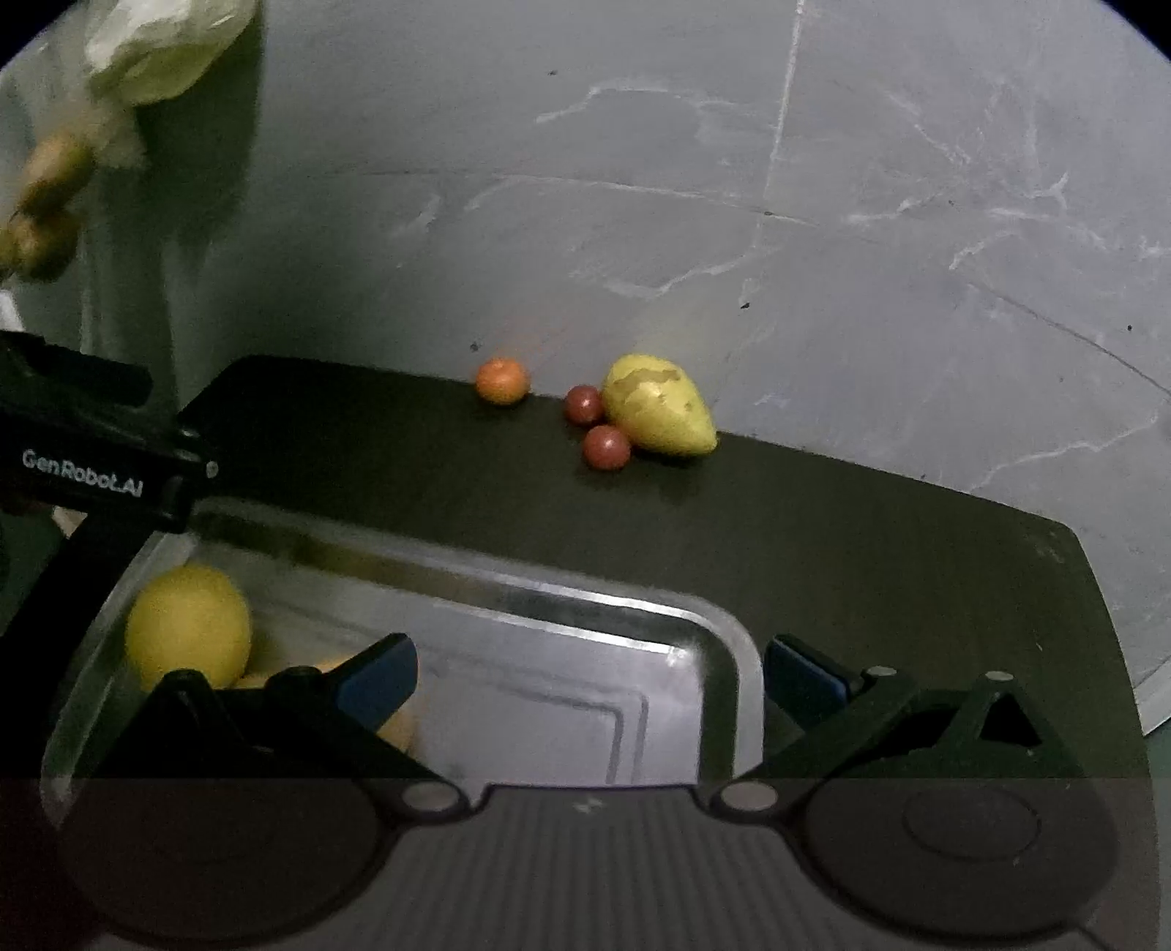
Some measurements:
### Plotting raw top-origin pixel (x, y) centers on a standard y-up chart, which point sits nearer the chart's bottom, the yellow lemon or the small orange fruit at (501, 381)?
the small orange fruit

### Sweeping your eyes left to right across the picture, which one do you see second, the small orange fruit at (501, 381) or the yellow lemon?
the small orange fruit

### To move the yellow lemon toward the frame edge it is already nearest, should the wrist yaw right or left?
right

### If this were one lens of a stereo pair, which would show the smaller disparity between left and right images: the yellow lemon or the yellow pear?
the yellow pear

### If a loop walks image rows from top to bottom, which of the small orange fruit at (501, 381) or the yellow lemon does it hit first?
the small orange fruit

